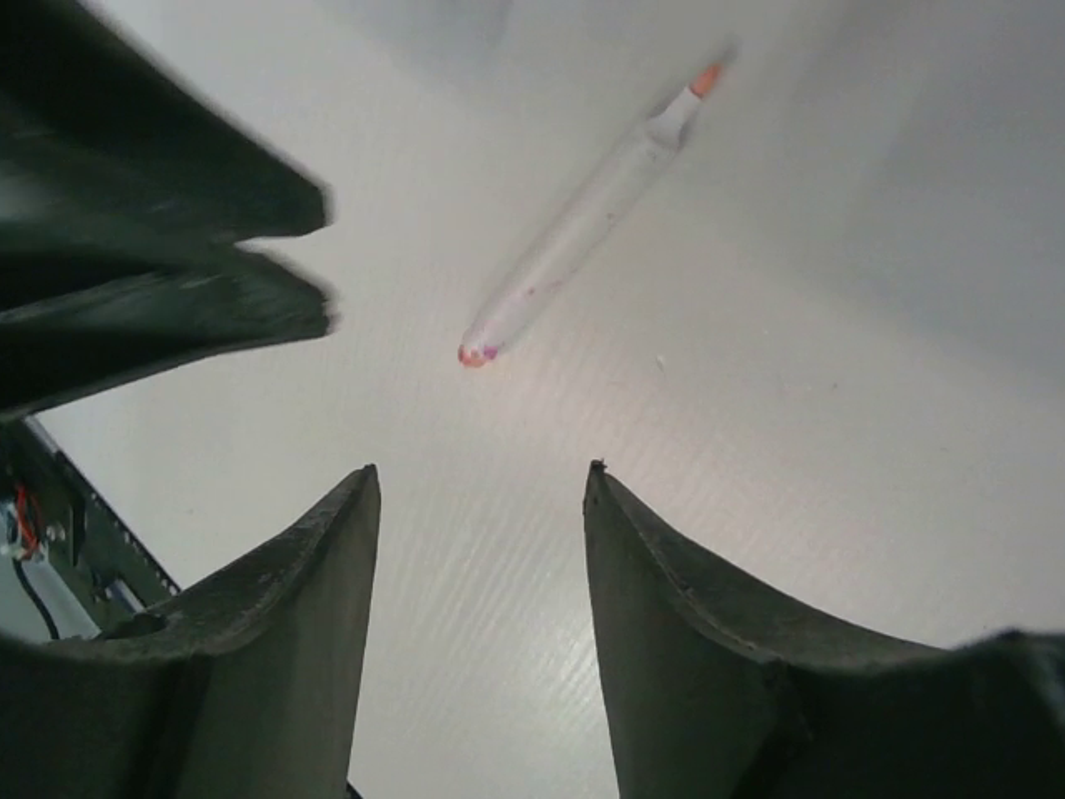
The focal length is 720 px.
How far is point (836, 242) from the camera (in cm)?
16.5
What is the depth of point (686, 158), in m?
0.180
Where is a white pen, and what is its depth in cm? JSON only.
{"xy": [614, 187], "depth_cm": 19.4}
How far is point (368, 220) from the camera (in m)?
0.254
